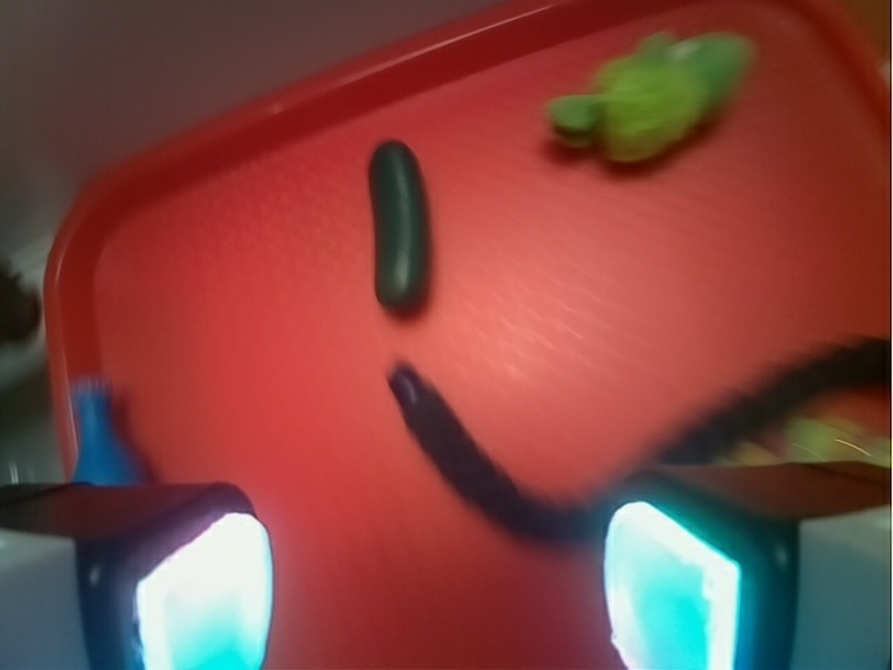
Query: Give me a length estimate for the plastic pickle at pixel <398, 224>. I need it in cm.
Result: 7.8 centimetres
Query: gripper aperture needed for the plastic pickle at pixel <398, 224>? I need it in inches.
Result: 0.9 inches
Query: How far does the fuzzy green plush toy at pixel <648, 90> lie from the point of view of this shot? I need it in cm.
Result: 16.9 centimetres
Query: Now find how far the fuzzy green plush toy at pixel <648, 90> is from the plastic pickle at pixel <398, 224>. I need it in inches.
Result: 4.3 inches
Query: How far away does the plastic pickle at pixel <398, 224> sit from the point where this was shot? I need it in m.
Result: 0.195 metres
